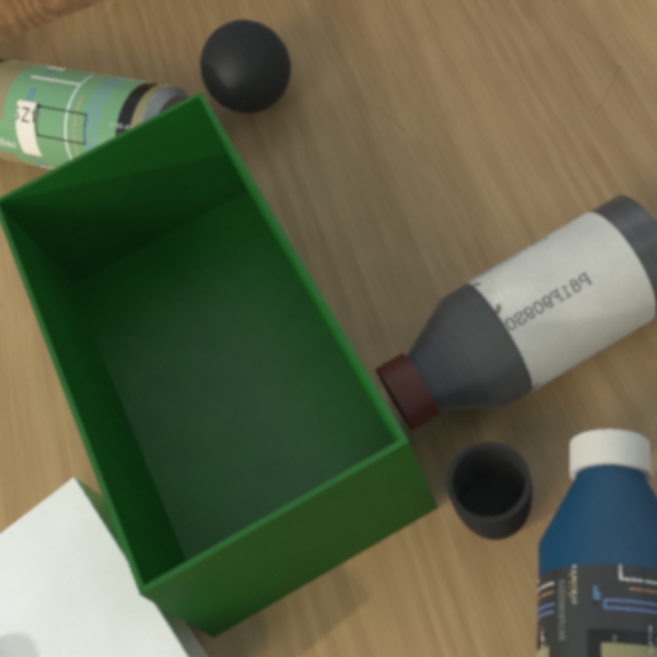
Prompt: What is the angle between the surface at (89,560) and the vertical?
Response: ~90°

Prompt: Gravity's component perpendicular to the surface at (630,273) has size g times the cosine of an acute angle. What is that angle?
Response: ~37°

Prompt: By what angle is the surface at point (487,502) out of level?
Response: ~0°

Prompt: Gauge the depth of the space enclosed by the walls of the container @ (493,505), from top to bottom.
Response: ~27 mm

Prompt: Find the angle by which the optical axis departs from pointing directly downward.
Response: ~32°

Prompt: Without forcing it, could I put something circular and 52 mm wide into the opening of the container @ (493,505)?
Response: no

